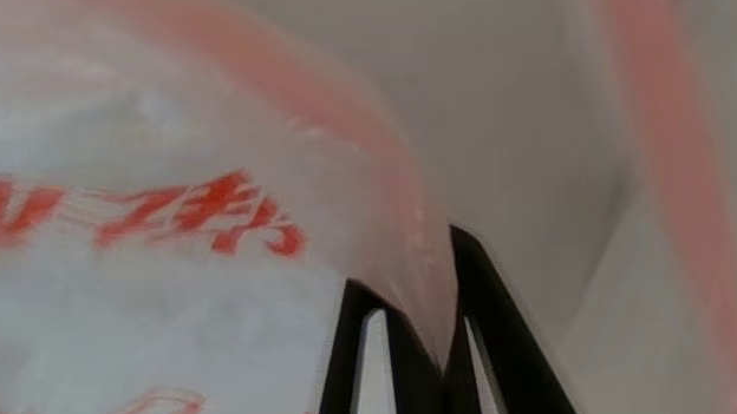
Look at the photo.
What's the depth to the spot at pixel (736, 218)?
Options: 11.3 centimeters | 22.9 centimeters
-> 22.9 centimeters
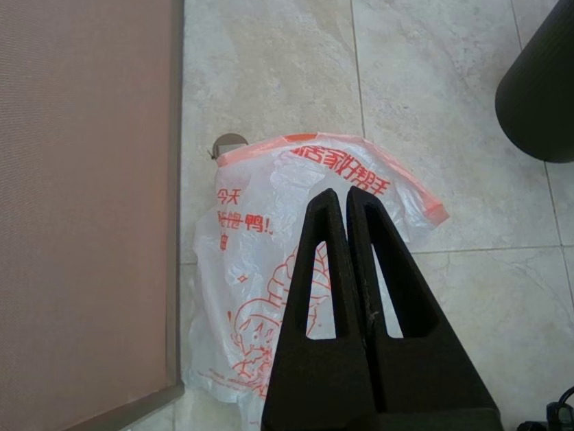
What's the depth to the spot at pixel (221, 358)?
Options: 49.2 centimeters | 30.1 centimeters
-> 49.2 centimeters
